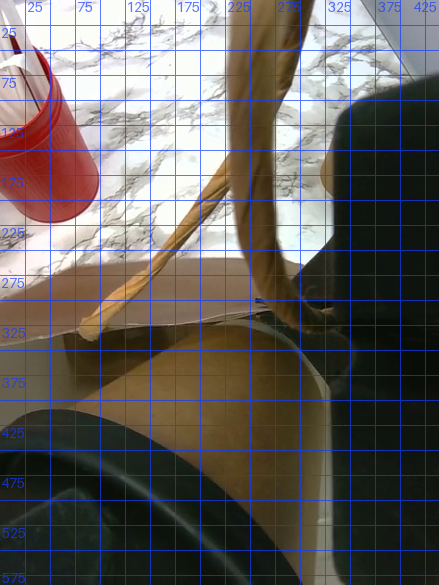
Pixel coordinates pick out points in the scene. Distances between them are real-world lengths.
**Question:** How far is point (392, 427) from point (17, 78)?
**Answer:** About 39.1 cm.

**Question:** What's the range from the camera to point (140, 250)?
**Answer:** The depth is 42.0 cm.

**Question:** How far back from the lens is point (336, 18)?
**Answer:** Close to 52.1 cm.

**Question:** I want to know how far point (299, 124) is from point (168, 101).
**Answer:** Just about 17.6 cm.

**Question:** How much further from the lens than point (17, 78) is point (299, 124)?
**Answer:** Roughly 16.7 cm farther from the camera.

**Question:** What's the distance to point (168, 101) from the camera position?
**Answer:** Approximately 46.9 cm.

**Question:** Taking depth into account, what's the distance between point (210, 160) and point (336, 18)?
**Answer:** ~30.5 cm

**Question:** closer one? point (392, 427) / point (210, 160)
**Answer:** That's point (392, 427).

